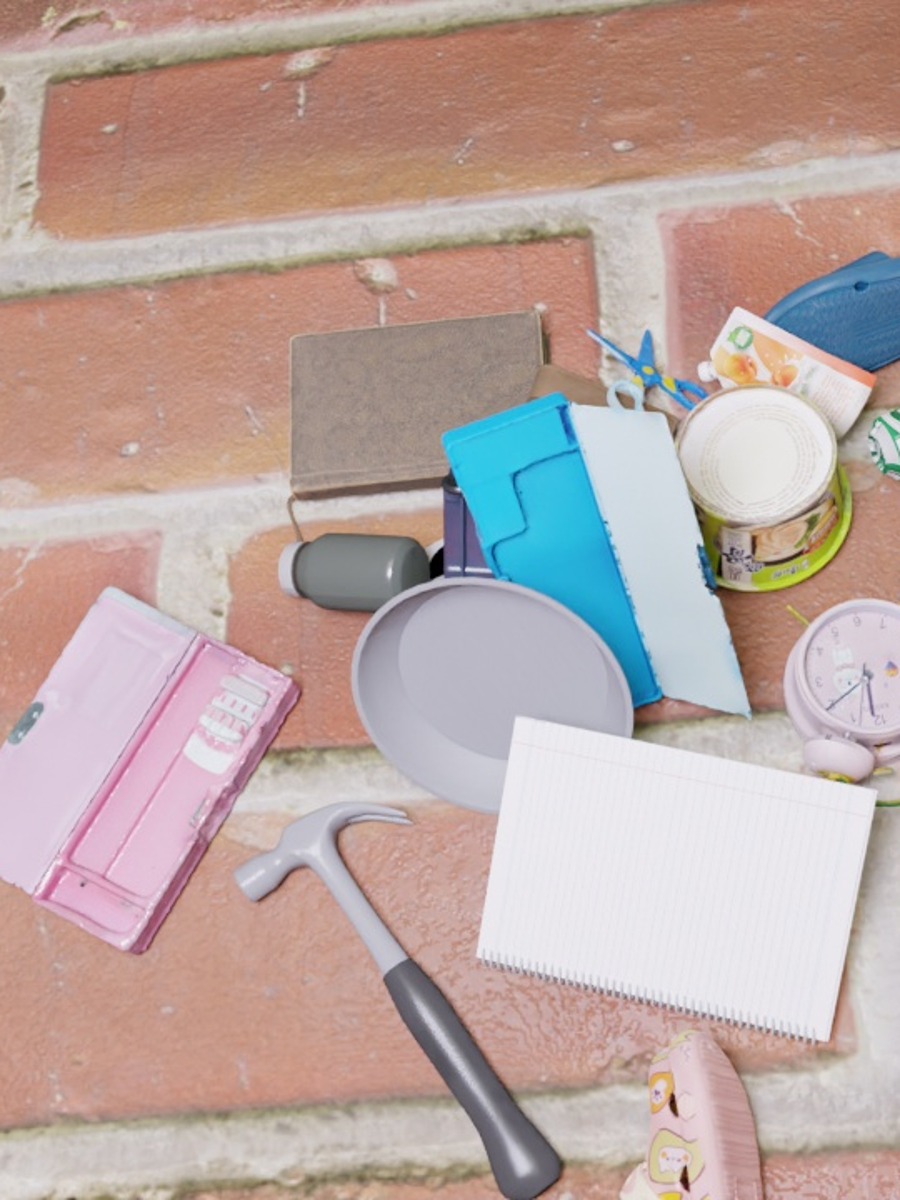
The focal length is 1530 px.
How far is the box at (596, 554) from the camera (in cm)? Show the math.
Opposite edges: (548, 393), (643, 705)
Actual size ≈ 22.6 cm
Size in the image = √((643 - 548)² + (705 - 393)²) = 326 px
Distance from the camera = focal length × actual size / size in the image = 1530 × 22.6 / 326 = 106.1 cm
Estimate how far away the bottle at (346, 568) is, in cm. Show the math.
Opposite edges: (278, 574), (432, 574)
Actual size ≈ 11.8 cm
Size in the image = 432 - 278 = 154 px
Distance from the camera = focal length × actual size / size in the image = 1530 × 11.8 / 154 = 117.2 cm
